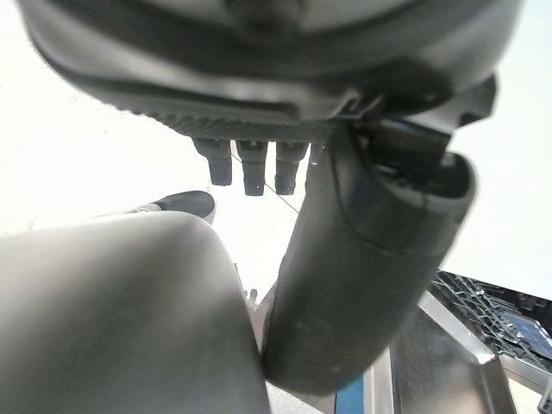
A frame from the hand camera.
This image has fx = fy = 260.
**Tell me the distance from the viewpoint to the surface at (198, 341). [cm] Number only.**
6.8

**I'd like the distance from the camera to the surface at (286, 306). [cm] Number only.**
7.0

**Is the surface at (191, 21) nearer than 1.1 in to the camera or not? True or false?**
False

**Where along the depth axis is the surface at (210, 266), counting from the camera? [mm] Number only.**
89

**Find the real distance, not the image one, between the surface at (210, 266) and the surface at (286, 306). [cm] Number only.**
3.3

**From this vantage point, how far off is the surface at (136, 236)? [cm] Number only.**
8.3

